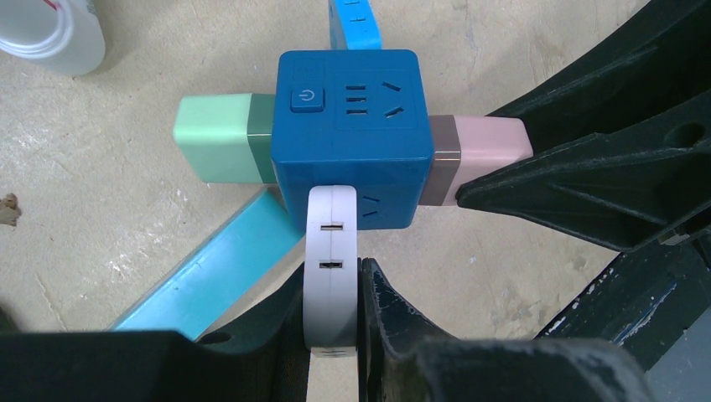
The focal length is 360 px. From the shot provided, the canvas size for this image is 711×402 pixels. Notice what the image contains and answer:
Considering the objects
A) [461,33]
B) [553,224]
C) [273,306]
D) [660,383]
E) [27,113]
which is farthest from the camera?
[660,383]

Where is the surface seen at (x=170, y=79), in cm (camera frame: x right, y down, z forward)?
(-10.9, -7.1, 20.4)

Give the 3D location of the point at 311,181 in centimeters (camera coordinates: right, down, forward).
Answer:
(-1.8, -0.8, 13.4)

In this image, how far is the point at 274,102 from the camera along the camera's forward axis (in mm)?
139

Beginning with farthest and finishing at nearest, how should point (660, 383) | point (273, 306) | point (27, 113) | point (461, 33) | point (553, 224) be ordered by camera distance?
point (660, 383) > point (461, 33) > point (27, 113) > point (553, 224) > point (273, 306)

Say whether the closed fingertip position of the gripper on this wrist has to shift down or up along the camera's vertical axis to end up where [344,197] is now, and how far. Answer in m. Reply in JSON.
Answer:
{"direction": "up", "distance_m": 0.027}

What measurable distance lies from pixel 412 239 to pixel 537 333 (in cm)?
14.8

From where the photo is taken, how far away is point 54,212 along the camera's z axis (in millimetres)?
195

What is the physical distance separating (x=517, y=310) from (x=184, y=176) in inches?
10.55

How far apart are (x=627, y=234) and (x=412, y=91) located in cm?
11.2

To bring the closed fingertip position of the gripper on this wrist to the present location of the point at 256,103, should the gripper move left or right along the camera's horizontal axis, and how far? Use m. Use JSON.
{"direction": "left", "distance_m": 0.037}

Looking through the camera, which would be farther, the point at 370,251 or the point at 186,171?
the point at 370,251

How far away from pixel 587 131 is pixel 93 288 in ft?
0.898

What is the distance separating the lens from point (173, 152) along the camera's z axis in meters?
0.209

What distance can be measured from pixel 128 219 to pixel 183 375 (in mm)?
210

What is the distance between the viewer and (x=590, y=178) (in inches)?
5.47

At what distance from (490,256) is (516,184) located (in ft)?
0.482

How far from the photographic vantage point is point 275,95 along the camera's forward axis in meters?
0.154

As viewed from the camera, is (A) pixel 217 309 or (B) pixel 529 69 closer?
(A) pixel 217 309

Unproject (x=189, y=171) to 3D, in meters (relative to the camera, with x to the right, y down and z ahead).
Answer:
(-0.102, -0.019, 0.212)

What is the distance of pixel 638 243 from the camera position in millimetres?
152

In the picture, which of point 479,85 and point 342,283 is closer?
point 342,283

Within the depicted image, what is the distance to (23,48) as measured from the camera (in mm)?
144

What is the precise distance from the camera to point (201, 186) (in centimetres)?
21.5

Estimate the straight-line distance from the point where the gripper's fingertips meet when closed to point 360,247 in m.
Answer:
0.101

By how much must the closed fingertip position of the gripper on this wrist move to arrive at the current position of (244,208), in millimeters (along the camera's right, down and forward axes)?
(-51, -22, 32)

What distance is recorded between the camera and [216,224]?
0.220 meters
